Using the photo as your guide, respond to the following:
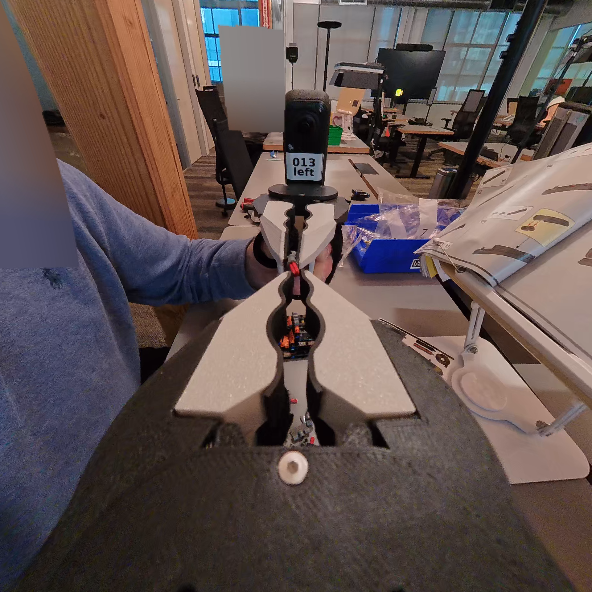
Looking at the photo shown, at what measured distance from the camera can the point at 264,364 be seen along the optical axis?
3.00 inches

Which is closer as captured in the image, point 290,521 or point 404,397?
point 290,521

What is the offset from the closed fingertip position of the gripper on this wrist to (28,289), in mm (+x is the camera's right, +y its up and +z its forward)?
(-285, -8, 112)

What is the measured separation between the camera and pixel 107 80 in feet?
1.678

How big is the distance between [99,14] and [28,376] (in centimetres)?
63.2

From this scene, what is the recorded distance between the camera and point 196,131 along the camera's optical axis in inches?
179.92

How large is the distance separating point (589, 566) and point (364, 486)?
422 millimetres

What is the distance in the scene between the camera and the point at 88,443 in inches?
12.09

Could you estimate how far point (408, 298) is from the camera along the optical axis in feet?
1.841

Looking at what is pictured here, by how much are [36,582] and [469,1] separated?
8.369m

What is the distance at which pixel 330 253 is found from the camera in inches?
9.36

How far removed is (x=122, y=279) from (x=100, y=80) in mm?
446

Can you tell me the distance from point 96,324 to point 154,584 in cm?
39.5

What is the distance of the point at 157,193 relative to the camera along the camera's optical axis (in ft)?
2.166

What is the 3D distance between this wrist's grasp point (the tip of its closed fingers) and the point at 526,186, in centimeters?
37.3

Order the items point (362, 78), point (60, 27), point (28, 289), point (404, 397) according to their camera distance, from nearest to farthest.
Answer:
point (404, 397)
point (28, 289)
point (60, 27)
point (362, 78)

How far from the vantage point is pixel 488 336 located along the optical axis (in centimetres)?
48.1

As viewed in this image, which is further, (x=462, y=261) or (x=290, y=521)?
(x=462, y=261)

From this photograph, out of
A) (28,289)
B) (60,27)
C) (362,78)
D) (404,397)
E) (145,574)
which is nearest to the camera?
(145,574)

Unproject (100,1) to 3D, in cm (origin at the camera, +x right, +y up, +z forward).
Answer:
(-35.2, 53.1, 44.7)

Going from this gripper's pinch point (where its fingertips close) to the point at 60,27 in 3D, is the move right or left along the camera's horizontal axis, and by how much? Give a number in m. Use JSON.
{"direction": "left", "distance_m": 0.441}

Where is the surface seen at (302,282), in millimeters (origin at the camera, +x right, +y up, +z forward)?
(3, 7, 127)

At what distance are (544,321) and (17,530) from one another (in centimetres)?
54.5

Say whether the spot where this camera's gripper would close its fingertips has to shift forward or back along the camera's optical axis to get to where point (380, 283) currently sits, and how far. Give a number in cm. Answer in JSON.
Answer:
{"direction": "forward", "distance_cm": 45.1}

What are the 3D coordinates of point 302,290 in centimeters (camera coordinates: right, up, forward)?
(0.4, 0.3, 12.7)

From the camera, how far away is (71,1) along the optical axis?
443mm

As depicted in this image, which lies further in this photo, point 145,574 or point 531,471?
point 531,471
